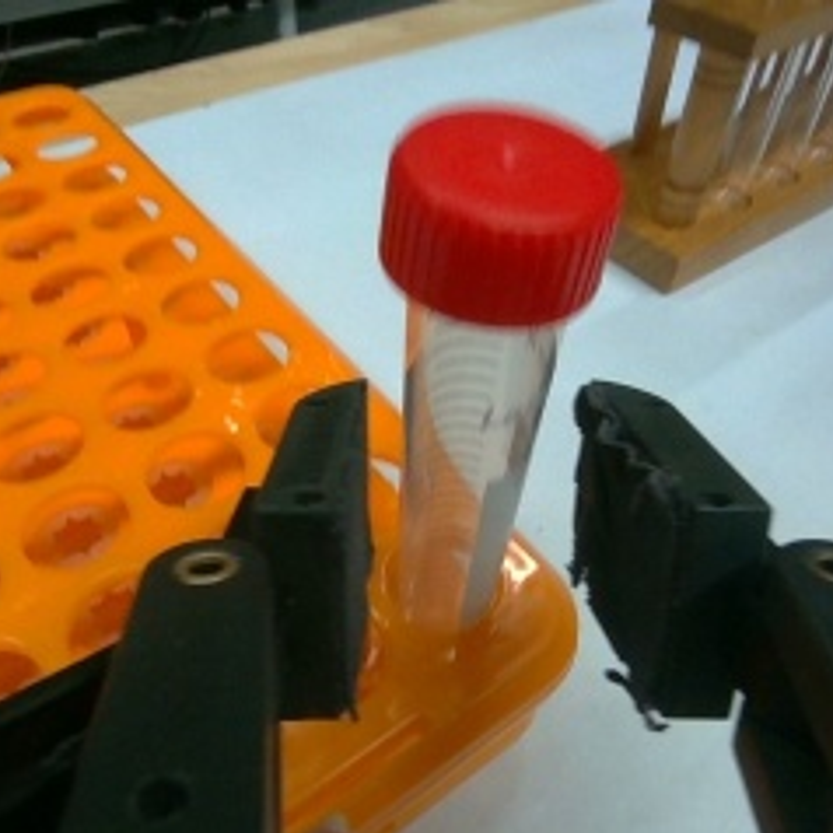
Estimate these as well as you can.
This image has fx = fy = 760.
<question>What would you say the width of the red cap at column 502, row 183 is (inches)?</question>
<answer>0.7 in</answer>
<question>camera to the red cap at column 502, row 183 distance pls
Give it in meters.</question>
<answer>0.062 m</answer>
